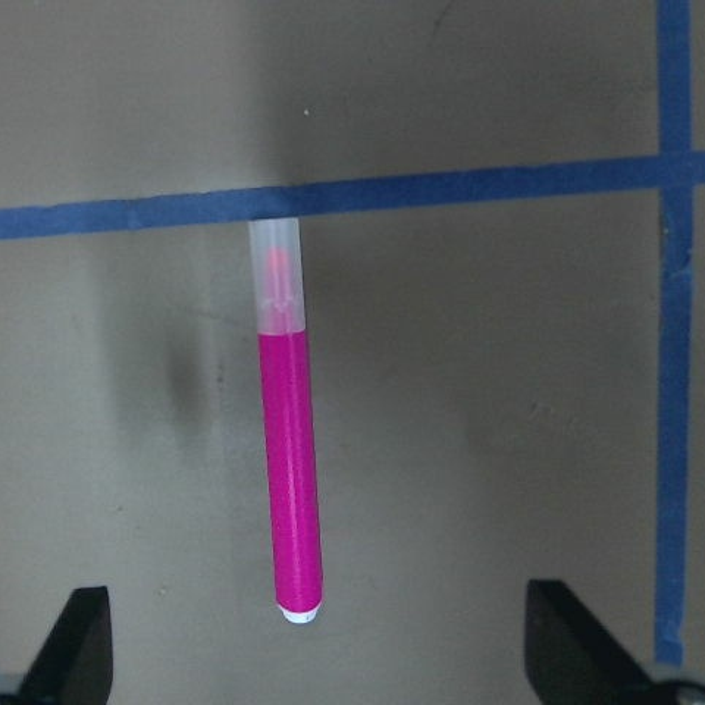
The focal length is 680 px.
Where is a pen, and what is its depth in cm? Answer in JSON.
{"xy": [275, 238], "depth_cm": 21.2}
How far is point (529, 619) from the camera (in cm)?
14.4
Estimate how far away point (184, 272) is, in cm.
21.9
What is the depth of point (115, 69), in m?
0.209
